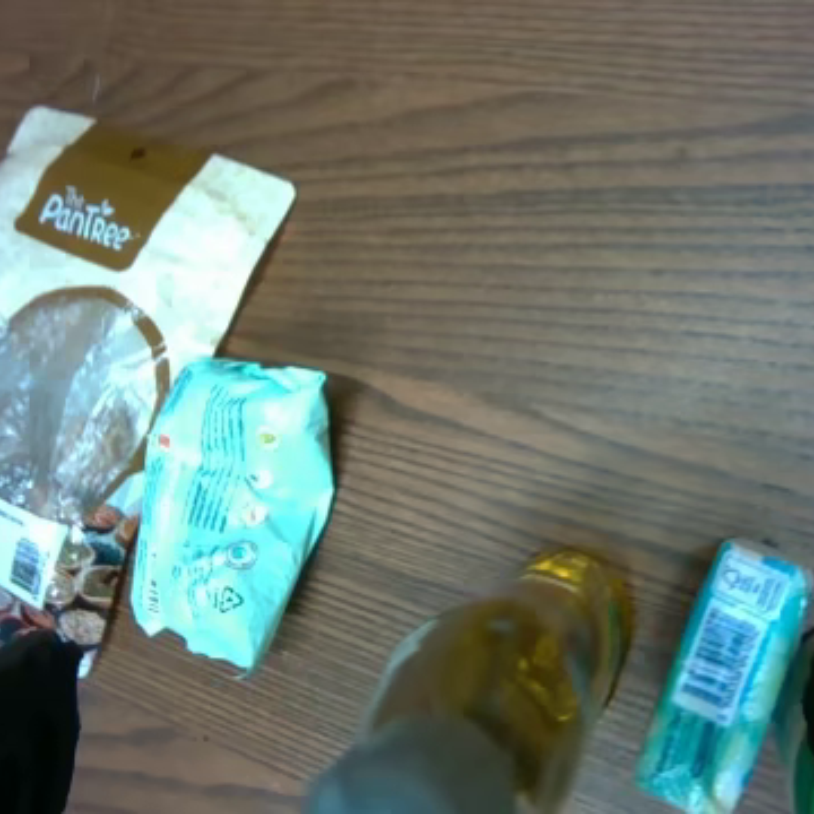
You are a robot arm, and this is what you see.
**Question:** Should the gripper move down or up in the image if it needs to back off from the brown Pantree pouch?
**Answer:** down

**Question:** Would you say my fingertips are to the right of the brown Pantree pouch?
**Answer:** yes

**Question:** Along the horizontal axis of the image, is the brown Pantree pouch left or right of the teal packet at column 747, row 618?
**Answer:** left

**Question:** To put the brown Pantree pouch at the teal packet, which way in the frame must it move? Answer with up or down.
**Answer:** down

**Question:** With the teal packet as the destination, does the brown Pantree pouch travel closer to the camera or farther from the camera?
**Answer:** closer

